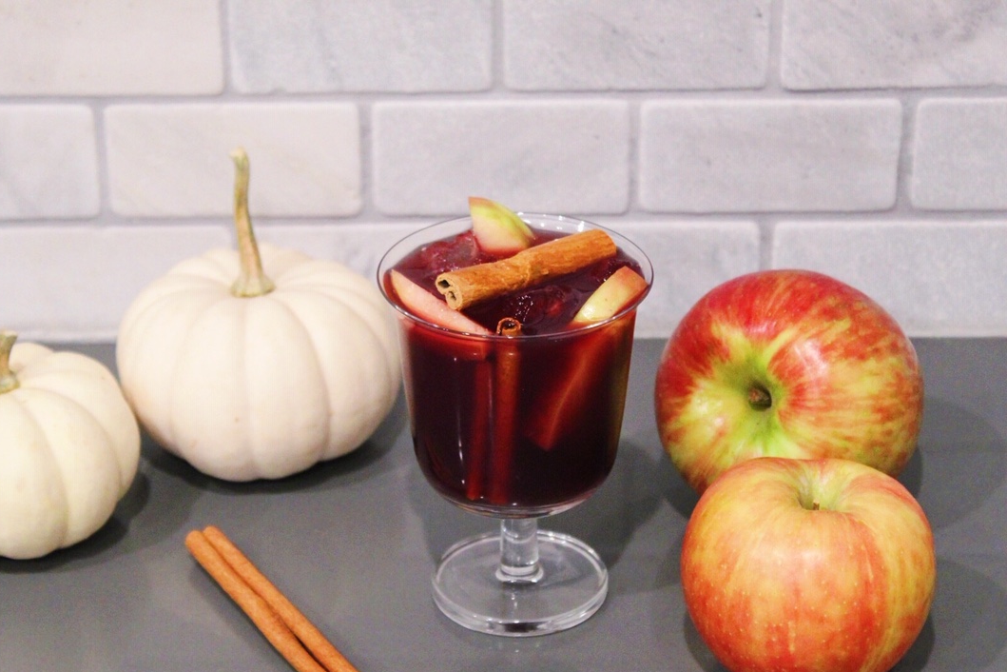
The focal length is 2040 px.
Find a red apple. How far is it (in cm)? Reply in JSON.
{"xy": [786, 378], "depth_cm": 59.3}
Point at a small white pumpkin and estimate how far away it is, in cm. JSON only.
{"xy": [258, 357], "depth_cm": 63.6}
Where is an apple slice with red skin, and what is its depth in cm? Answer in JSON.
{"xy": [585, 359], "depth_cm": 55.0}
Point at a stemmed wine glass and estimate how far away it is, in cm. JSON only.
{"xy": [513, 433], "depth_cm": 55.7}
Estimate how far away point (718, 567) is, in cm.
53.5
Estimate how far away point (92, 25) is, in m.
0.73
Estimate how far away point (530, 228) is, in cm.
59.8
